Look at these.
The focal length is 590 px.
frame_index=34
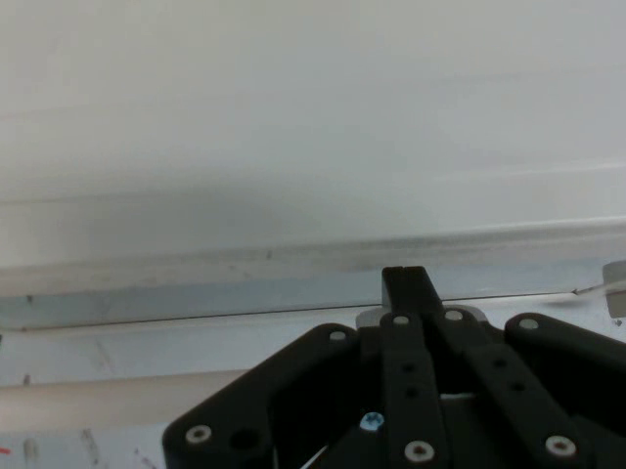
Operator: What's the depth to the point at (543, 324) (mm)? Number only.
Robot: 143
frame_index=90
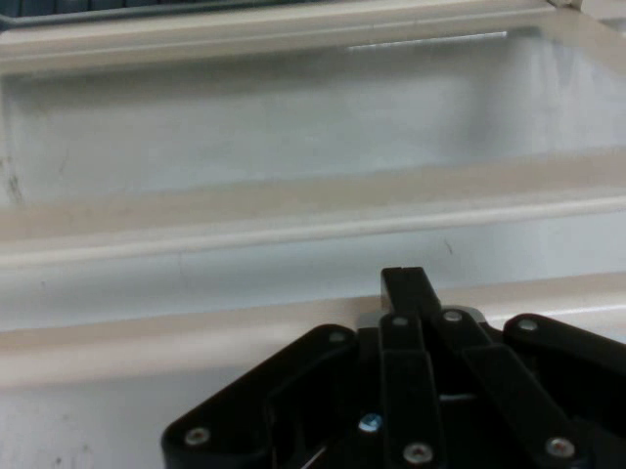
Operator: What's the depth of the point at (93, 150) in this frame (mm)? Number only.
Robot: 401
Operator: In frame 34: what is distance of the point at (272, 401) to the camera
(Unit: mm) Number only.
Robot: 118
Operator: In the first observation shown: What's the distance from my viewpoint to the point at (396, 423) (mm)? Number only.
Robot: 102
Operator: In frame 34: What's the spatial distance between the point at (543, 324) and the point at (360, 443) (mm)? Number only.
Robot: 61
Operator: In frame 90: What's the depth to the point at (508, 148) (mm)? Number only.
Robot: 390
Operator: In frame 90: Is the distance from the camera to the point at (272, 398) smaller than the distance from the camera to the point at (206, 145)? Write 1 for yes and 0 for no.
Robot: 1
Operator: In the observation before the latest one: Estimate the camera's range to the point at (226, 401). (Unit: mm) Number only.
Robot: 117
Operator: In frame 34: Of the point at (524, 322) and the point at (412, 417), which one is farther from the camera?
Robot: point at (524, 322)
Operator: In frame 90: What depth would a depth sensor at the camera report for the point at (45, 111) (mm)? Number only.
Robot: 404
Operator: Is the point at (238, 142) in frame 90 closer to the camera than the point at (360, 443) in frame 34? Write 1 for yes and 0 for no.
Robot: 0
